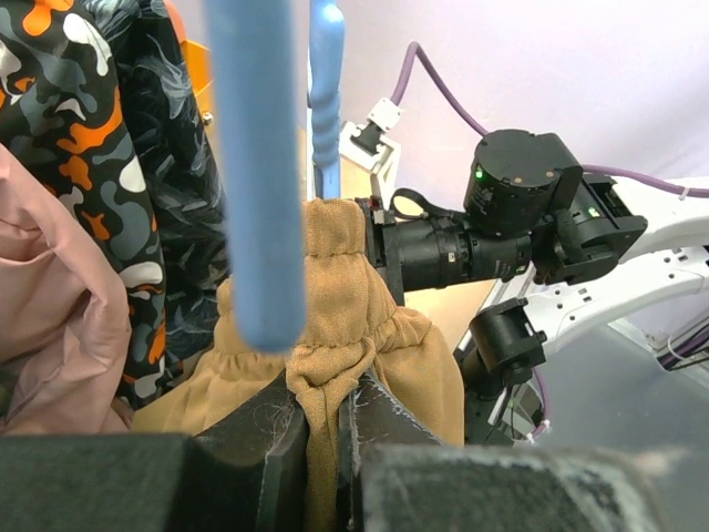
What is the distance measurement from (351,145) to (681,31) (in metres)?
0.506

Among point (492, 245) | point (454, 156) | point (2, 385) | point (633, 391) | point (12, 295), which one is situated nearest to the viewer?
point (12, 295)

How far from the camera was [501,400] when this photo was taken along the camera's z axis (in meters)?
0.629

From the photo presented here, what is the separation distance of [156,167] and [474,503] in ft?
1.509

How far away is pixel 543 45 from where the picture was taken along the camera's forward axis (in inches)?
26.01

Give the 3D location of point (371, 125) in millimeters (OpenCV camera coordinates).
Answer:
(13, -103, 351)

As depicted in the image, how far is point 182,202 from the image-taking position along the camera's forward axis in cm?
46.0

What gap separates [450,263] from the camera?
35.9 centimetres

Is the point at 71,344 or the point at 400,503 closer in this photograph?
the point at 400,503

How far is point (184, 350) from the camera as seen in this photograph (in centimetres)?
56.9

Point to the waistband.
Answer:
[336, 276]

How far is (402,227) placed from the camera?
0.361 m

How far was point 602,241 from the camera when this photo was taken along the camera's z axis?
36.0 centimetres

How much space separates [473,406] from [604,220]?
33.4cm

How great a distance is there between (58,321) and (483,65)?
649 millimetres

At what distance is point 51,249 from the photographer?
27.2 centimetres

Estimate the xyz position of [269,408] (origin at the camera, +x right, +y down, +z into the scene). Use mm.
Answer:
(-16, 27, 89)

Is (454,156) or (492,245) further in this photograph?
(454,156)
